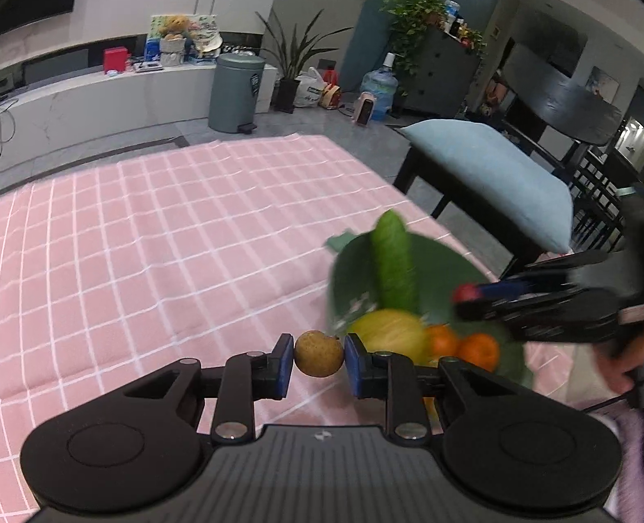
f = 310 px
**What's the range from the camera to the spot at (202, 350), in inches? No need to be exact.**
approx. 9 in

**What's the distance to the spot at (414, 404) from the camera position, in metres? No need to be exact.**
approx. 0.07 m

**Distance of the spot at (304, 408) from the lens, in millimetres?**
approx. 227 mm

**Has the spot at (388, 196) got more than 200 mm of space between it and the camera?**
yes

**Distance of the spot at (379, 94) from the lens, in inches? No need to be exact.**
approx. 80 in

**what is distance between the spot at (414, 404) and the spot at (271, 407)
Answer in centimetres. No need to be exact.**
approx. 18 cm

